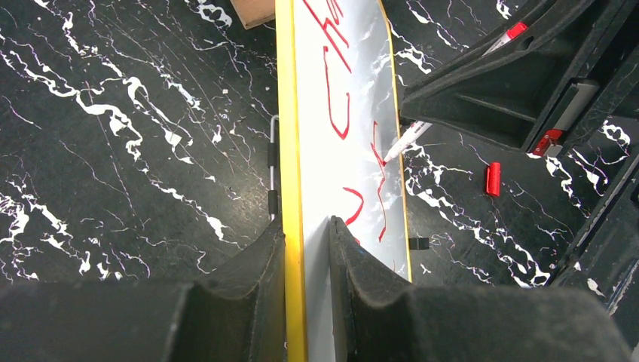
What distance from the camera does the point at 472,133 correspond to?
21.0 cm

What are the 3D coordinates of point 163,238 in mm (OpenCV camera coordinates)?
(-160, 58, 347)

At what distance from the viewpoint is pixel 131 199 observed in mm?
348

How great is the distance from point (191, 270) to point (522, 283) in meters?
0.392

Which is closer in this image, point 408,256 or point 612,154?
point 408,256

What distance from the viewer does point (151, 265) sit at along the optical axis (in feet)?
1.123

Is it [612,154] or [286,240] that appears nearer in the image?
[286,240]

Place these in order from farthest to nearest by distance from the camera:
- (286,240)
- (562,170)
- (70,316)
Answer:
(562,170), (286,240), (70,316)

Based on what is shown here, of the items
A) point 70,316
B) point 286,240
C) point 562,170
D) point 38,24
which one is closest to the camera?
point 70,316

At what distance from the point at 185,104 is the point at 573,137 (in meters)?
0.354

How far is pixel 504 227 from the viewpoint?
0.403m

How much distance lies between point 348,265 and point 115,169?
1.139 ft

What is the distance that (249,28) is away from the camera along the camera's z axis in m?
0.391

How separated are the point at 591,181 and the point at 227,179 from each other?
18.60 inches

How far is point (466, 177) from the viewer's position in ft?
1.327

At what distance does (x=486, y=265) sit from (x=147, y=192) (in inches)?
15.86

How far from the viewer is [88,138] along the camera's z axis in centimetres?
35.0

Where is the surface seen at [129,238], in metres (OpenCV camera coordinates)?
(-0.195, 0.058, 0.343)

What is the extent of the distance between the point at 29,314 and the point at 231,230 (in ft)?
1.090

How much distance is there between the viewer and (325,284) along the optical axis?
0.413ft

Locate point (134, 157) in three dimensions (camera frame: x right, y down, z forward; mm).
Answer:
(-196, -30, 355)

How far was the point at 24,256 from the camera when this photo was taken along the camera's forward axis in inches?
12.85

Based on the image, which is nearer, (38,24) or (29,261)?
(29,261)
